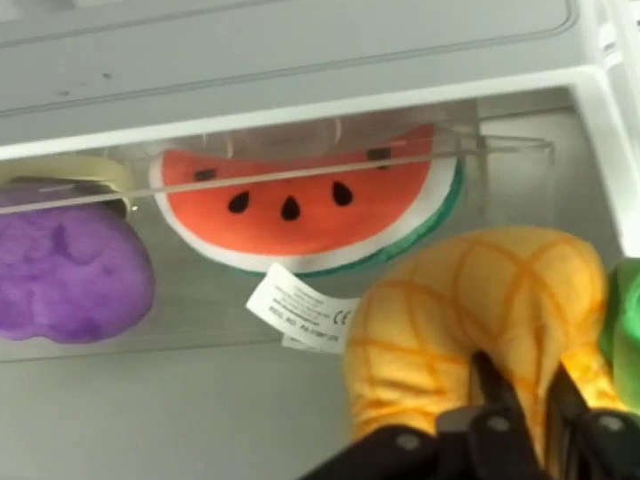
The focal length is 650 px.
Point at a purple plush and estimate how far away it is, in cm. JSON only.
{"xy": [46, 269], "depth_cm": 26.0}
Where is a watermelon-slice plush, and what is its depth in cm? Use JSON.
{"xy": [302, 212], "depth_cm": 27.2}
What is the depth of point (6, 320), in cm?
26.5
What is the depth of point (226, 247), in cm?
27.9
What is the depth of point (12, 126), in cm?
22.4
